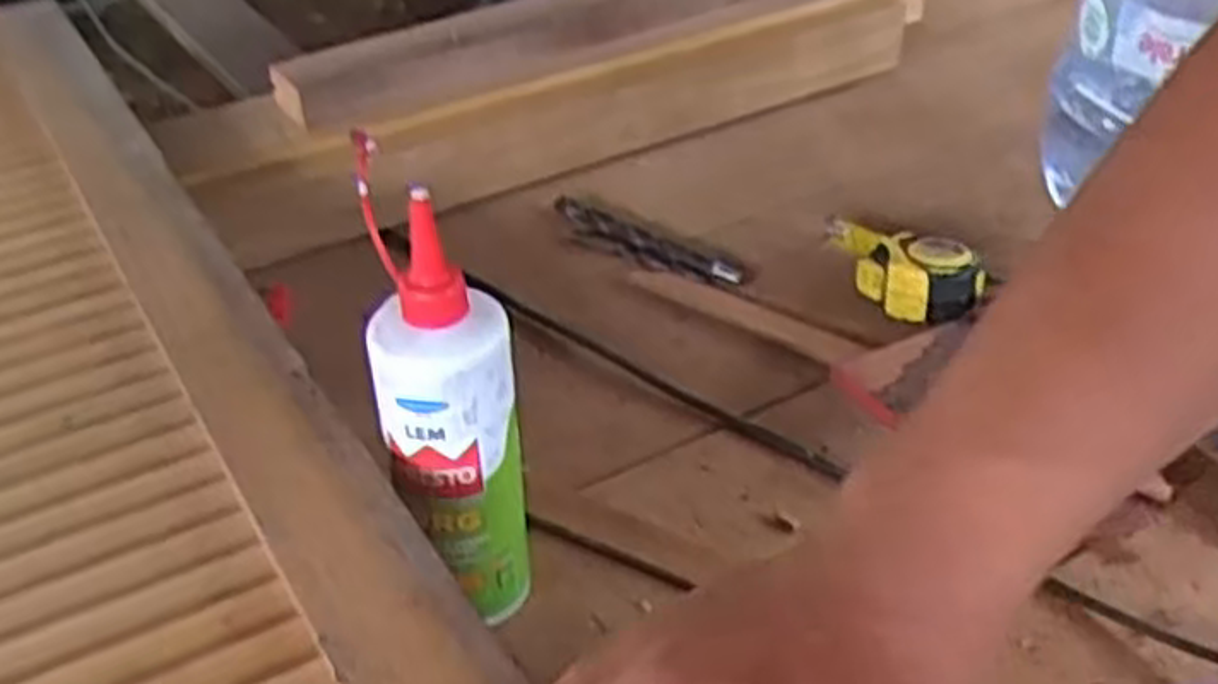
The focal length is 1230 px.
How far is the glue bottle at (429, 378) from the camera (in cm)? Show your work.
Edges: (355, 131), (497, 623)
True span ~ 25.5 cm
Span in the image = sqrt((497 - 355)**2 + (623 - 131)**2) = 512 px
Distance = focal length * true span / span in the image = 1230 * 25.5 / 512 = 61.3 cm
